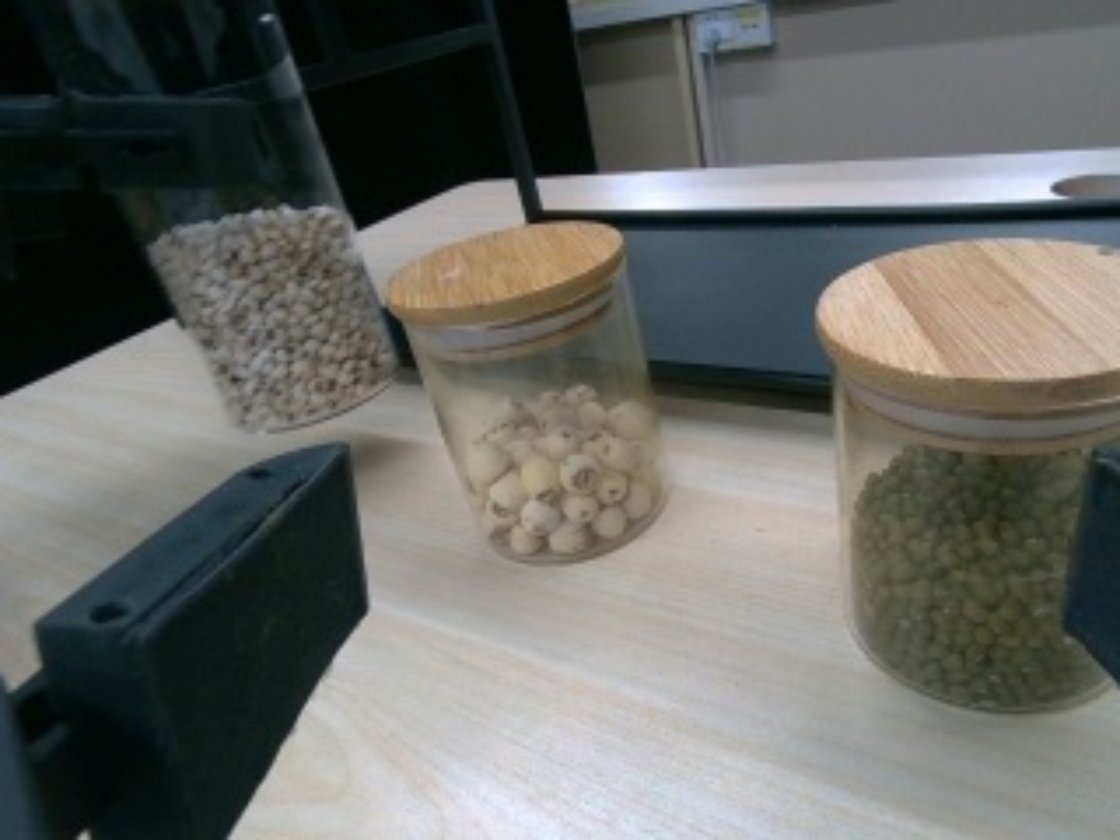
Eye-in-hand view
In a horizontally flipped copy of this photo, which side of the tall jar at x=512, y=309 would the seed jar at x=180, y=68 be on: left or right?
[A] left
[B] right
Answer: [B]
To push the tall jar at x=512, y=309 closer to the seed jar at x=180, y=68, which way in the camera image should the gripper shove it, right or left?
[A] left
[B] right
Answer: [A]
